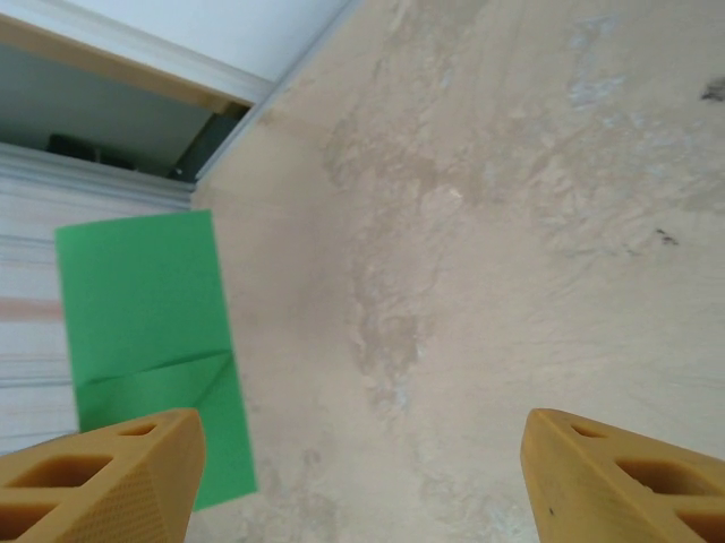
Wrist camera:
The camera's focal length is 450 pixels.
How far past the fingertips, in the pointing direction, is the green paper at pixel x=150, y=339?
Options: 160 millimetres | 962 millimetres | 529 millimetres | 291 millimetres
160 millimetres
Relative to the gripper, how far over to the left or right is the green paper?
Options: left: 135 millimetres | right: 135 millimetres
left: 135 millimetres
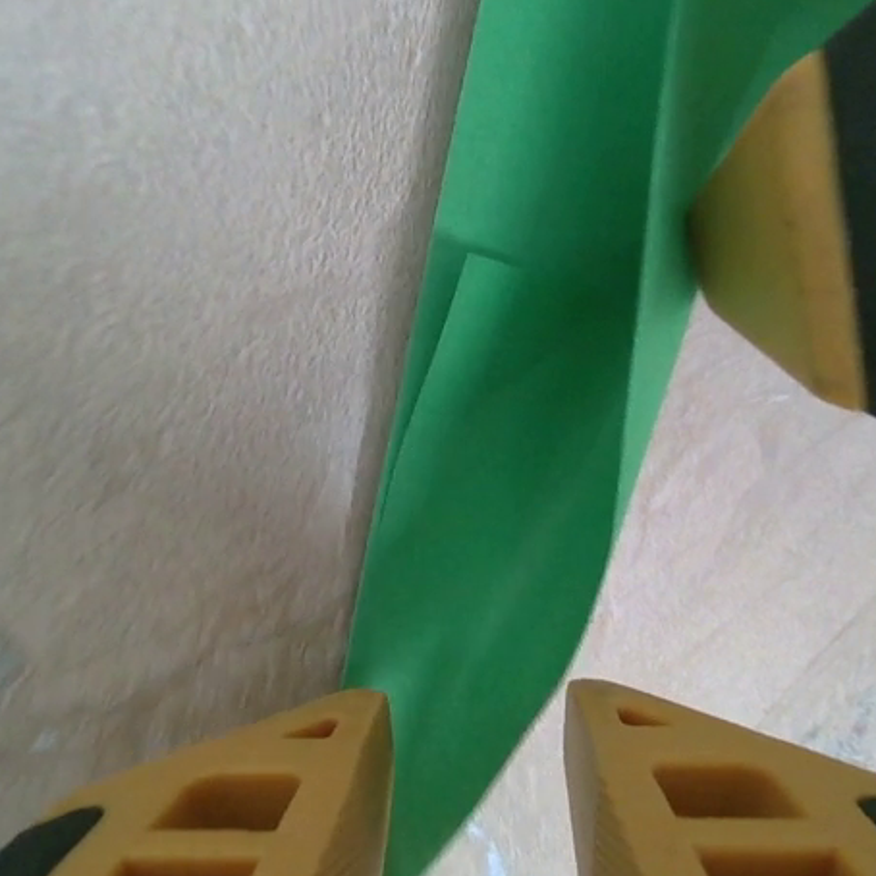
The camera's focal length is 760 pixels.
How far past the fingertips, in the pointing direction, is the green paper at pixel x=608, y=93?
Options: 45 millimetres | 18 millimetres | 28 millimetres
45 millimetres
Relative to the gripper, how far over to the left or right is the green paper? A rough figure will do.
Right: 19 millimetres.
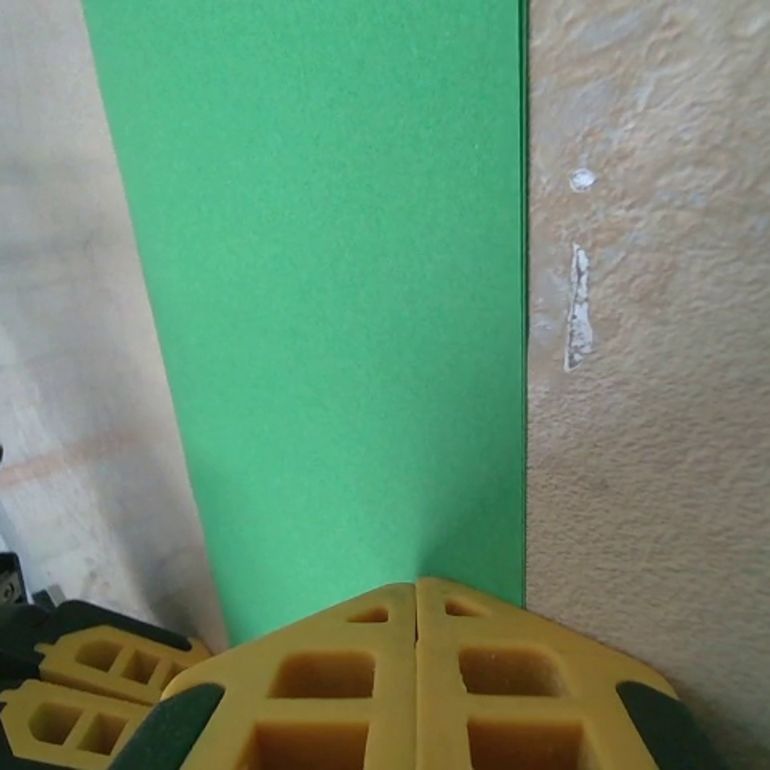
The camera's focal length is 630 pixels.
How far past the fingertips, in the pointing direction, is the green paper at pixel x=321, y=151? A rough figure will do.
17 millimetres.
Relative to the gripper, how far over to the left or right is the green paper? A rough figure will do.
Left: 13 millimetres.
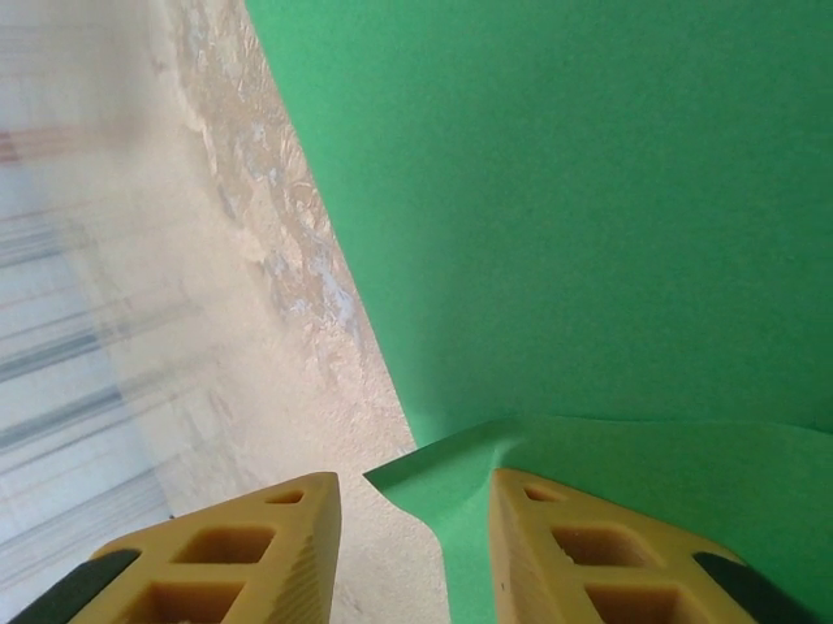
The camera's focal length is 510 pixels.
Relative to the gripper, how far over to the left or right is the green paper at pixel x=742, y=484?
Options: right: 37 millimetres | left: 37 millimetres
right: 37 millimetres
